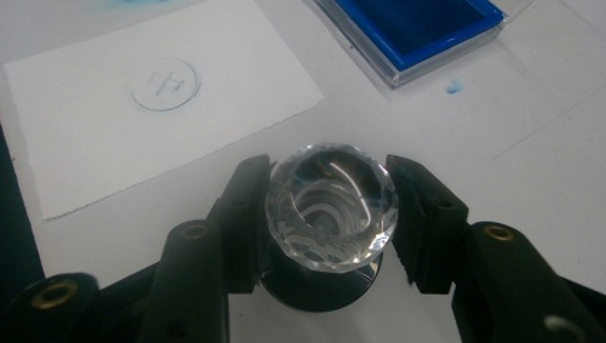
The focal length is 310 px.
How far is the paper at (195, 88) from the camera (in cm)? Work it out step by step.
True size ~ 14.9 cm
Edges: (26, 142), (294, 57)
Apparent size = sqrt((294 - 26)**2 + (142 - 57)**2) = 281 px
Depth = focal length * true size / apparent size = 310 * 14.9 / 281 = 16.4 cm
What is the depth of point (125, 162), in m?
0.155
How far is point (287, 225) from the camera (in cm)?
8.6
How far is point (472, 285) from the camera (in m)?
0.065
